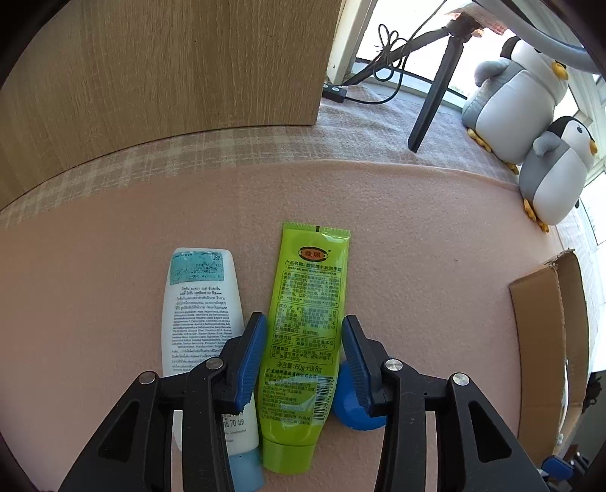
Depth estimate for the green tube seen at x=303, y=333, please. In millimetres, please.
124 mm
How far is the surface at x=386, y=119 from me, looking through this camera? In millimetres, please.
246 mm
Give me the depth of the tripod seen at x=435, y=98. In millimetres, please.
186 mm
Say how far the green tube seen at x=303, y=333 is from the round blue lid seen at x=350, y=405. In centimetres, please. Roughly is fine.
5 cm
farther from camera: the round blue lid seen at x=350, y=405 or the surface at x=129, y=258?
The surface at x=129, y=258
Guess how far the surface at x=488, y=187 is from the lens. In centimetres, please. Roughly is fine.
24 cm
